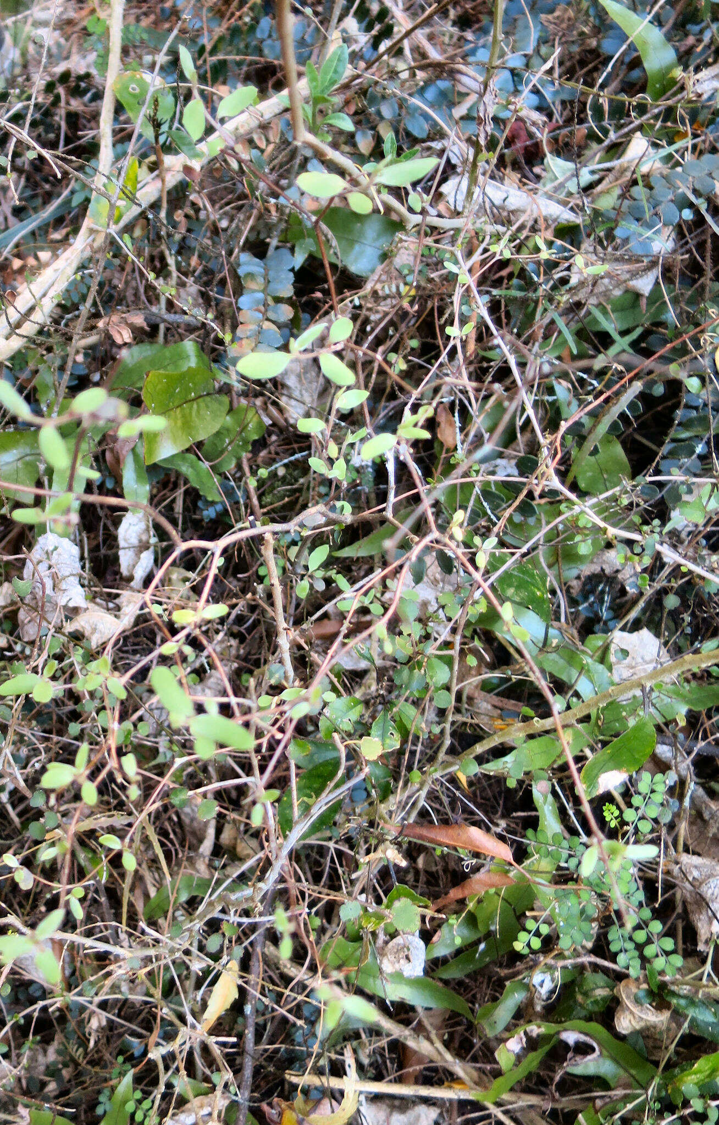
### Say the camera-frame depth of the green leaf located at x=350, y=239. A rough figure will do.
22 inches.

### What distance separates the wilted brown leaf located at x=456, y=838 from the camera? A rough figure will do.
20 inches.

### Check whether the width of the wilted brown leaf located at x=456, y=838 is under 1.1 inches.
Yes.

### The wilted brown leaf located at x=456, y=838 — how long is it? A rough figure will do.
3 inches.

